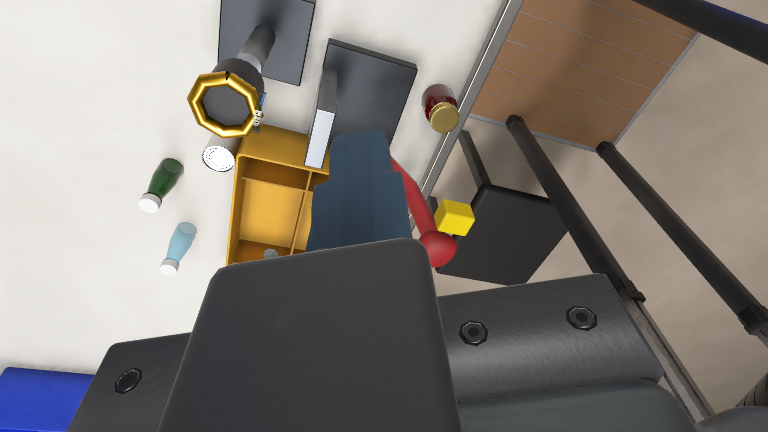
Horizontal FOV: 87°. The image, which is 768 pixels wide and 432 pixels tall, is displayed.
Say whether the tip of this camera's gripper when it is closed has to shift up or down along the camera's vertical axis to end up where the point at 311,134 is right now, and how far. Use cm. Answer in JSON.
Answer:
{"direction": "up", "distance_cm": 9.9}

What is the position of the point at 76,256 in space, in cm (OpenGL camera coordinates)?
(-74.3, -9.8, -98.3)

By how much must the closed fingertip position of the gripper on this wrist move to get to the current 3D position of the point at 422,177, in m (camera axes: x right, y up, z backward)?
(0.092, 0.064, -0.734)

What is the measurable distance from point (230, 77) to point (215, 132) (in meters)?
0.071

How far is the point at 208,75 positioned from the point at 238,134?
71 mm

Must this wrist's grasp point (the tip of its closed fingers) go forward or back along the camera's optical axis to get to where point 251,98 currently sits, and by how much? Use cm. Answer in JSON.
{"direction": "forward", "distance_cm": 29.3}

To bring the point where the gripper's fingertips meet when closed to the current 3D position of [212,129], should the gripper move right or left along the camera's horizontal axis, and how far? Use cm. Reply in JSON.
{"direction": "left", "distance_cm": 19.1}

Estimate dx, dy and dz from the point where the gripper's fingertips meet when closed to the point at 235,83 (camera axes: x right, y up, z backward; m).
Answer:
(-0.152, 0.122, -0.281)

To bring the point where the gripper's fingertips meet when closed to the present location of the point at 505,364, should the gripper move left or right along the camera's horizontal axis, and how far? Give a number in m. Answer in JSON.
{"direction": "right", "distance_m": 0.026}

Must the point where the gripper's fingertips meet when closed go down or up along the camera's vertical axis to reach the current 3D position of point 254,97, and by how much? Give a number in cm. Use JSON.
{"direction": "up", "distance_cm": 11.1}

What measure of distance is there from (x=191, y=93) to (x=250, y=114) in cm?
6.4

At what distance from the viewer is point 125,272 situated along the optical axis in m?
1.028

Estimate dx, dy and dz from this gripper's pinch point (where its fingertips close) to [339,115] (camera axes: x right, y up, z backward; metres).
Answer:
(-0.075, 0.165, -0.594)

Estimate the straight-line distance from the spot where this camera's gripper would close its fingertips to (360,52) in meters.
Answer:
0.583

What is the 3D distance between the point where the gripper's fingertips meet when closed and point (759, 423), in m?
0.447

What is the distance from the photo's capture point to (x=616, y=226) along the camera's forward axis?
2118 mm

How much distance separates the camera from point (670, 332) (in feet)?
9.238

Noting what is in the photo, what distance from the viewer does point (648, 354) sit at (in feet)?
0.199

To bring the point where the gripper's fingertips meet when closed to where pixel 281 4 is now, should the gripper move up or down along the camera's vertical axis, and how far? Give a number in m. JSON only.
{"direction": "up", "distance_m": 0.307}

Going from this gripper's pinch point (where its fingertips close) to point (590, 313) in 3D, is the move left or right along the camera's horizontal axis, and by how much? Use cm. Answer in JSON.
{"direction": "right", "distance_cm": 4.2}
